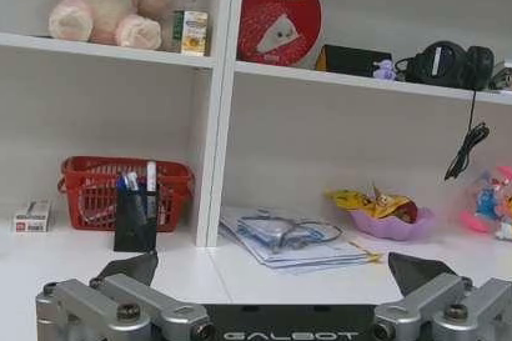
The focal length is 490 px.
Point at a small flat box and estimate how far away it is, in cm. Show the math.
Location: (33, 215)
Opposite edges: (14, 217), (50, 217)
Span in the image = 50 - 14 = 36 px
Physical span ≈ 6.2 cm
Depth = focal length · physical span / span in the image = 490 · 6.2 / 36 = 84.4 cm
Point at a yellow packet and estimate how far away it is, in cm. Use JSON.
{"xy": [386, 209], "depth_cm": 107.5}
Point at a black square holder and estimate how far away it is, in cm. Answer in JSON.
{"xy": [135, 217], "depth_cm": 82.4}
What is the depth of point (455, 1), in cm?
121.2
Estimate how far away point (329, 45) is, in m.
1.061
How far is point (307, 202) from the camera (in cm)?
119.9
